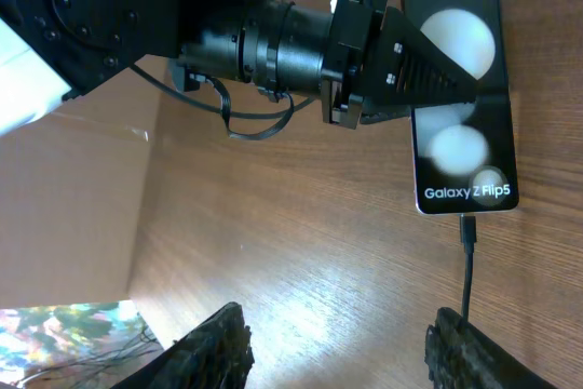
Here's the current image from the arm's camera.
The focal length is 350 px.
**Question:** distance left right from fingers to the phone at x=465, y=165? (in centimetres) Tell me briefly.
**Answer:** I'd say 8.4 cm right.

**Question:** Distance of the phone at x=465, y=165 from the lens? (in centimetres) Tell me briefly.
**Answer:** Estimated at 23.9 cm.

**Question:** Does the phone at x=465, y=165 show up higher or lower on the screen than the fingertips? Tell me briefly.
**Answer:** The phone at x=465, y=165 is higher in the 2D image.

